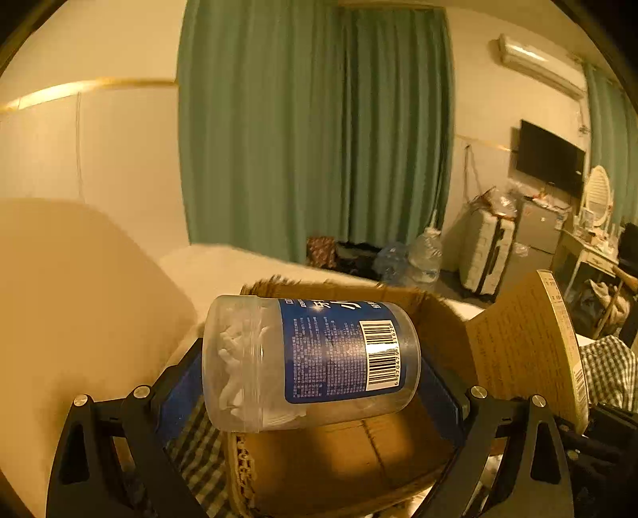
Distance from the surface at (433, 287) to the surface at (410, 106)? Around 145 cm.
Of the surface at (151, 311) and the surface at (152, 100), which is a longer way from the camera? The surface at (152, 100).
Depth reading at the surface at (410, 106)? Around 153 cm.
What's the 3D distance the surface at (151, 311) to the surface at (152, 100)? Around 56 cm.
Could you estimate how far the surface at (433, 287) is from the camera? Around 156 cm.
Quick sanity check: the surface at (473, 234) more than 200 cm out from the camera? No.
